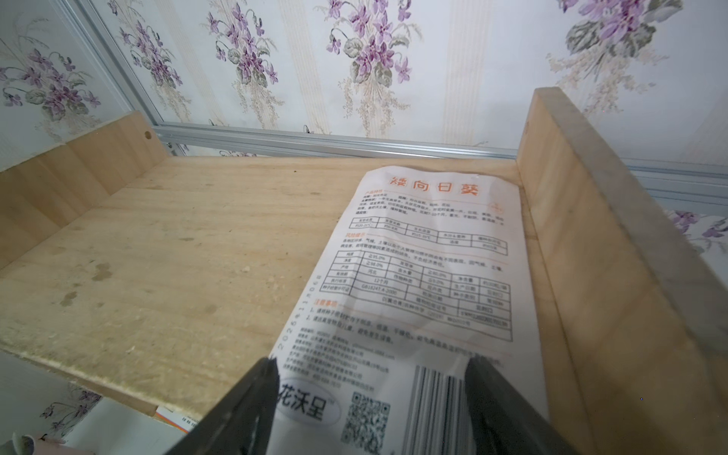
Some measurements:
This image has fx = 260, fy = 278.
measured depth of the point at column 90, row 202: 9.3 inches
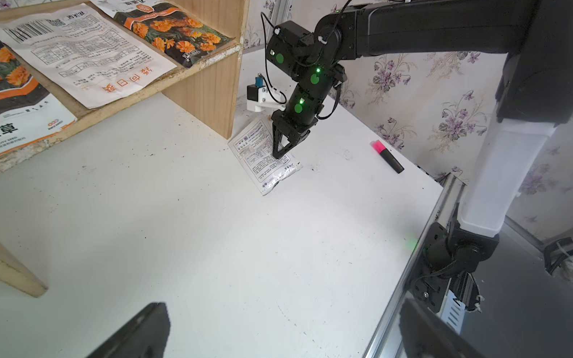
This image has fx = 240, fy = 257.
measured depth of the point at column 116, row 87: 10.4 inches
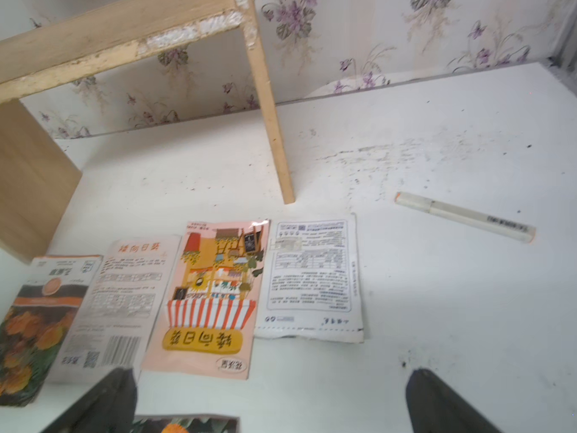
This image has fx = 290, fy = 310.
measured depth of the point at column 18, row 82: 8.6 inches
